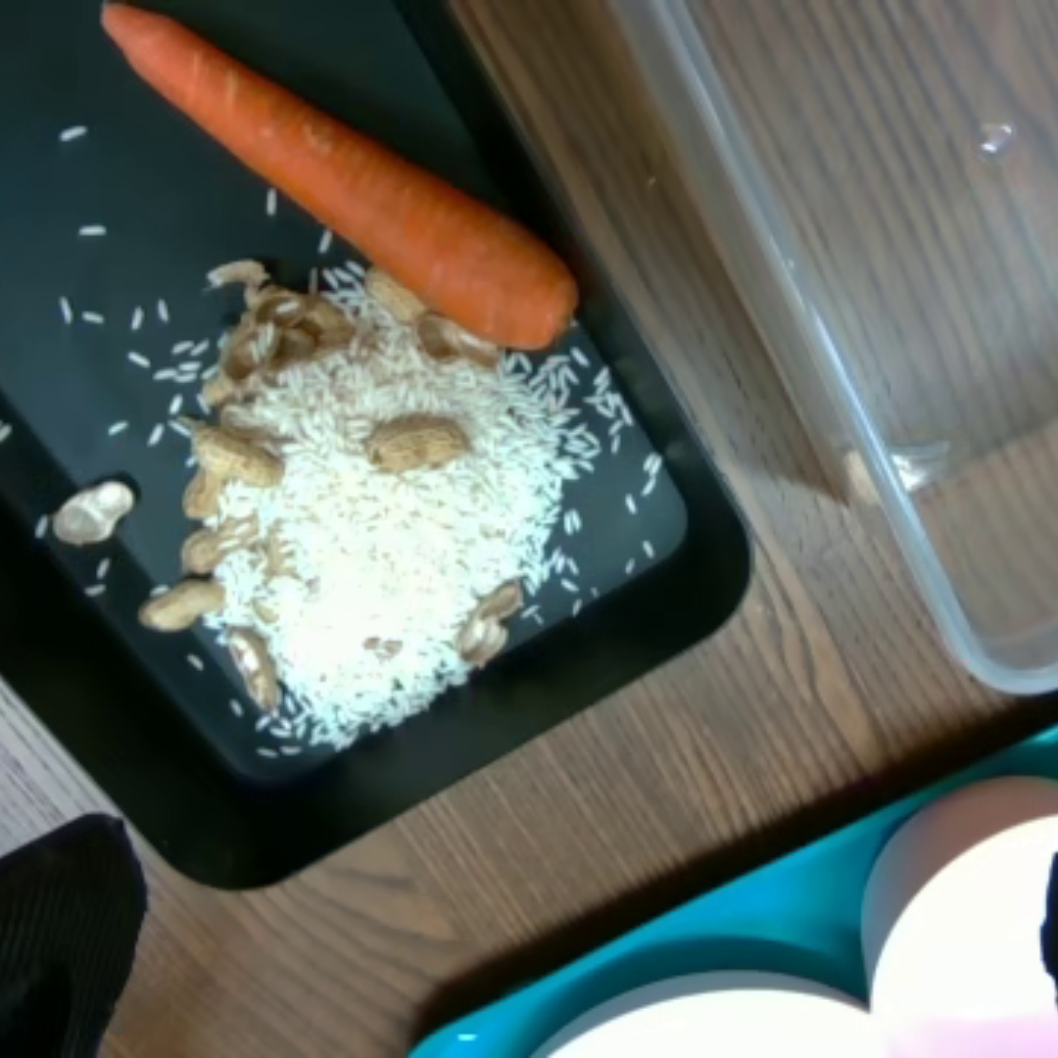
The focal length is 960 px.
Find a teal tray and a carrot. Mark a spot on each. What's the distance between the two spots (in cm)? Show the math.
Teal tray: pixel (774, 924), depth ≈ 33.5 cm
Carrot: pixel (486, 274), depth ≈ 23.7 cm
Difference across the image ≈ 22.1 cm
Depth difference = 33.5 − 23.7 = 9.8 cm
Distance = √(difference across the image² + depth difference²) = √(22.1² + 9.8²) = 24.2 cm
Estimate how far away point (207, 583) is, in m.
0.281
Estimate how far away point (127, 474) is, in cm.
27.1
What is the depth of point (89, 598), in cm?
28.1
